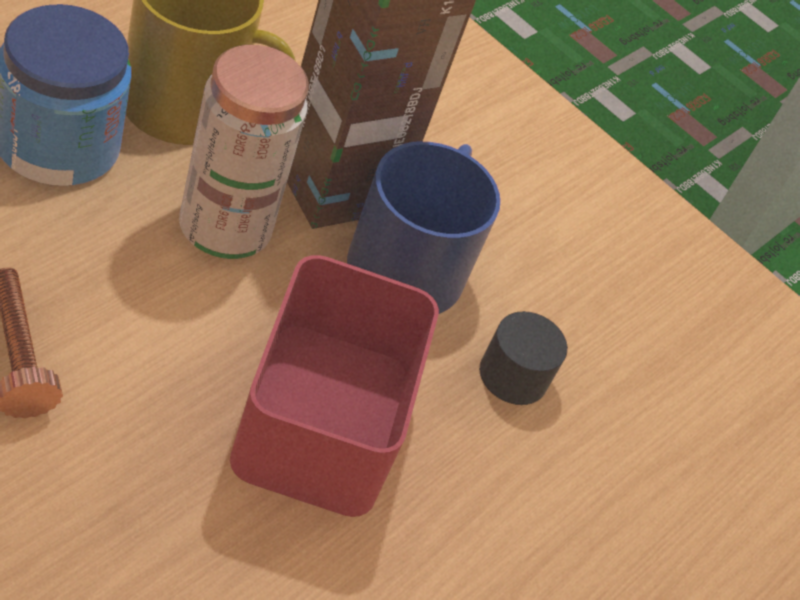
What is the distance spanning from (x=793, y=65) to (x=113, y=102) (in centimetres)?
178.3

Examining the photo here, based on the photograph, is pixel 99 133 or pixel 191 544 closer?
pixel 191 544

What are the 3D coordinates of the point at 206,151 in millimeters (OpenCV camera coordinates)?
(-125, -96, 908)

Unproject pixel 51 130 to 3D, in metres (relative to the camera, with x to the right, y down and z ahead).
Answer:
(-0.232, -0.113, 0.934)

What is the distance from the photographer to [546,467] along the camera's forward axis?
938mm

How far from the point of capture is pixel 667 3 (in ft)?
8.15

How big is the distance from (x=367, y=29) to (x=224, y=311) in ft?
0.70

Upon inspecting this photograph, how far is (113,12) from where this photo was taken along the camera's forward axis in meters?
1.11

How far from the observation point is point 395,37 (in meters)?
0.89

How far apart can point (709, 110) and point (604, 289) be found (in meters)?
1.35

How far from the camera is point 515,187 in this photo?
1.10 m

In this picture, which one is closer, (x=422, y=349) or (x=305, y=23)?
(x=422, y=349)

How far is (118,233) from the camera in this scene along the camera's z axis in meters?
0.97

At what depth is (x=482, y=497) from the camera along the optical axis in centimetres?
91.0

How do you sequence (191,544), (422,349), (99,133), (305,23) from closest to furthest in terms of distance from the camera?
(191,544) → (422,349) → (99,133) → (305,23)

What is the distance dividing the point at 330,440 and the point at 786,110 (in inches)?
48.34

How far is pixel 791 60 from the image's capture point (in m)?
2.47
